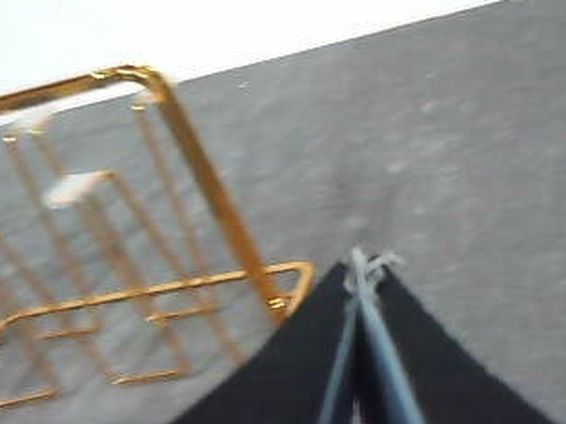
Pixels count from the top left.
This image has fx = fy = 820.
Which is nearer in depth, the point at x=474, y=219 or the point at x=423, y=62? point at x=474, y=219
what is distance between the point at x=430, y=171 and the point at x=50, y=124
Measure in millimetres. 504
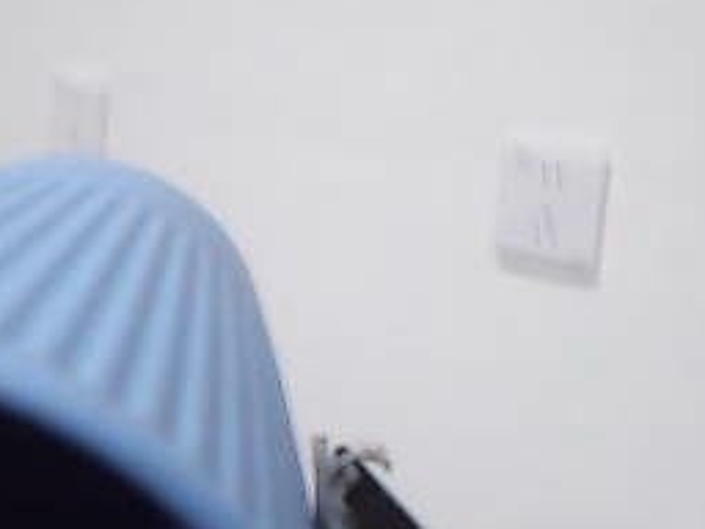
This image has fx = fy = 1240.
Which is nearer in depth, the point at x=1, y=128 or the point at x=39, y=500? point at x=39, y=500
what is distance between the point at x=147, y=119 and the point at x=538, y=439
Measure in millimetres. 424
